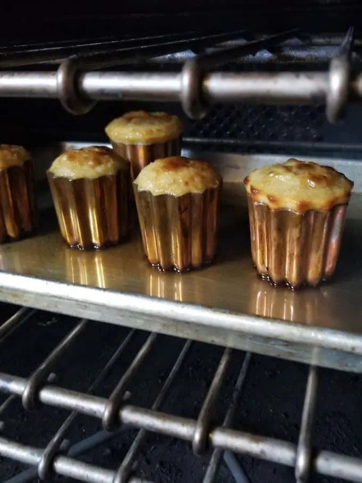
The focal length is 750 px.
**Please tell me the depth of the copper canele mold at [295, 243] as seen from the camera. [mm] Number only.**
379

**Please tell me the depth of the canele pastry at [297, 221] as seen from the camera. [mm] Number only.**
373

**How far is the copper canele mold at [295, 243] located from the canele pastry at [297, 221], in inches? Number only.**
0.5

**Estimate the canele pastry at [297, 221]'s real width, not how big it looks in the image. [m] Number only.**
0.048

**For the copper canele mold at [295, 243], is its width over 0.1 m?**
No.

